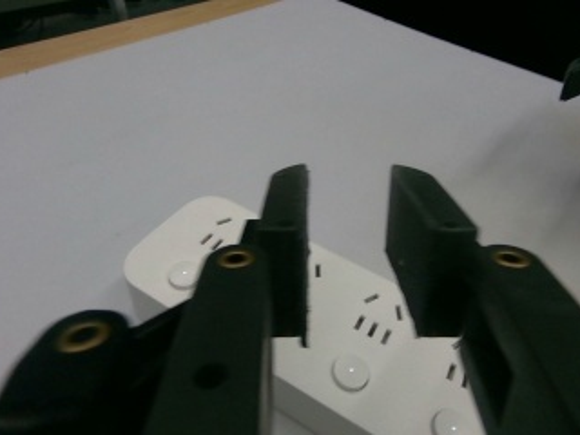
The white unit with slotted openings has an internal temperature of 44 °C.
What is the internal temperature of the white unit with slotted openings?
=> Its internal temperature is 44 °C.
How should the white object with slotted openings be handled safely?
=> It should be held by its outer casing, kept dry, and nothing other than a suitable plug should be inserted into its slots.
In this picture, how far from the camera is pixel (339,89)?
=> It's about 14.8 inches away.
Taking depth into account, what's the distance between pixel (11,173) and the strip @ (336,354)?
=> I get 9.4 inches.
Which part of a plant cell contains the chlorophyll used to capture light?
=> Chlorophyll is contained in the chloroplasts of a plant cell.
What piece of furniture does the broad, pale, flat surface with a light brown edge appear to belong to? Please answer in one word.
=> Table
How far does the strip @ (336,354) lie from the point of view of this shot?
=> Roughly 6.2 inches.
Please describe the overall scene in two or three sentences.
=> A white power strip with several sockets and round, pale buttons lies on a pale, flat surface. Two black gripper fingers, blurred by their closeness to the camera, extend over it from the bottom of the view. A light brown edge is visible at the upper left, and the areas beyond the surface are dark.
